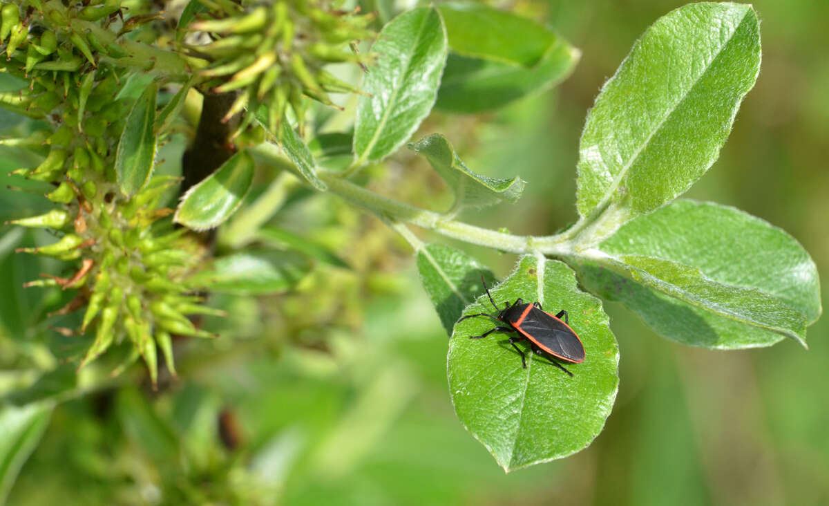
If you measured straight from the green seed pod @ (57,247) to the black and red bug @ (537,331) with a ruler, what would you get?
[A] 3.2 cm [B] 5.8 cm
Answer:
B
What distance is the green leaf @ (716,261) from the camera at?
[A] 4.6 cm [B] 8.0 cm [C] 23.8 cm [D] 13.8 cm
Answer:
D
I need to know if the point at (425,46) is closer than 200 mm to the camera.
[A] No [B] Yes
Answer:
B
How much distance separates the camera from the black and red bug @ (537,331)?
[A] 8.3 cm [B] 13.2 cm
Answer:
B
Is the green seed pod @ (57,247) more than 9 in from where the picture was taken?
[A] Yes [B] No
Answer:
B
